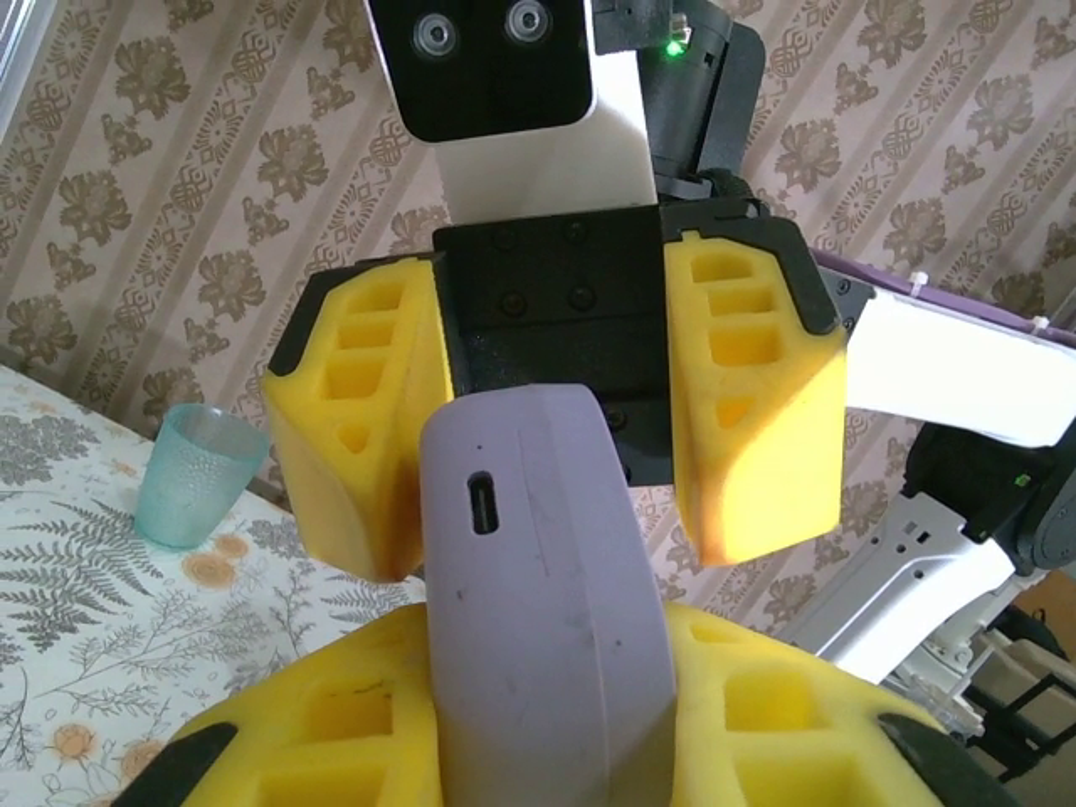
Q: what length is the teal cup located at <210, 453>
[centimetres]
A: 11.1
Q: Can you see whether the teal cup located at <210, 453> or the small charging port located at <483, 503> is farther from the camera?
A: teal cup
Q: The teal cup located at <210, 453>: how wide, in centimetres?
A: 6.7
